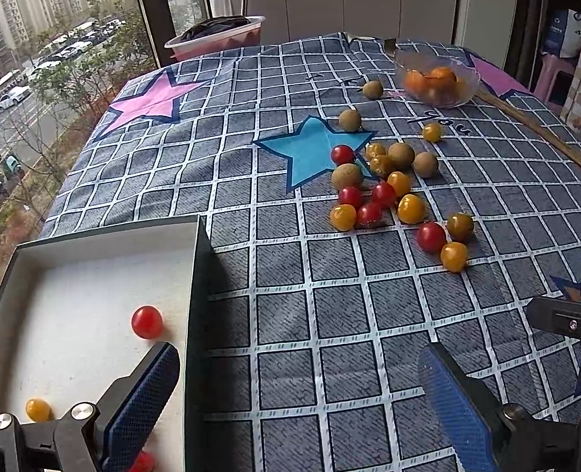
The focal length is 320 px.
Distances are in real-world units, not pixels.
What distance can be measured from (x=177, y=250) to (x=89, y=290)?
0.285ft

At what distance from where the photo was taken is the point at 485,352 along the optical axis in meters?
0.17

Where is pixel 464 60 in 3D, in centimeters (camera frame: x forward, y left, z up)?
(50.3, -34.4, 36.1)

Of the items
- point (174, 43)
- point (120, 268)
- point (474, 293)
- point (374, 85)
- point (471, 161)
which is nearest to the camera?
point (474, 293)

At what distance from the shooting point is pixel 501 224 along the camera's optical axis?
0.787ft

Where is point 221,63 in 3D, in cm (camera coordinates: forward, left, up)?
(53.0, 13.1, 32.6)

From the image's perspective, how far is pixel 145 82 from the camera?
508mm

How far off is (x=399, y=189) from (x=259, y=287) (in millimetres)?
143

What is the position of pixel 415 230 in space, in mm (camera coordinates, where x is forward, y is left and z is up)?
(243, -100, 5)

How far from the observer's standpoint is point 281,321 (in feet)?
0.67

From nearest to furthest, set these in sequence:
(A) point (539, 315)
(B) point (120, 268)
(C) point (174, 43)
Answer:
(A) point (539, 315), (B) point (120, 268), (C) point (174, 43)

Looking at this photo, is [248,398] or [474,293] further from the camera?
[474,293]

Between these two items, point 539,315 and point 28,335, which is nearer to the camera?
point 539,315

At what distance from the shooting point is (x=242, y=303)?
0.700 feet

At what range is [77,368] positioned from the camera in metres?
0.18

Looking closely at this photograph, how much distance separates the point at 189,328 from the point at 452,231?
20.1 cm

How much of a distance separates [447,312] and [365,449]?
107 millimetres

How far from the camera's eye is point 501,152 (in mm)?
306

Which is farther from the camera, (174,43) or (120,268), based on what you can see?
(174,43)

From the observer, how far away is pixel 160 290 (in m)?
0.22

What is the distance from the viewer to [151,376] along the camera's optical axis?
8.7 cm

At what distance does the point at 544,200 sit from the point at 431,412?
0.25m

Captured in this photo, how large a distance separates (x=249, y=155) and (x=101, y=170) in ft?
0.62
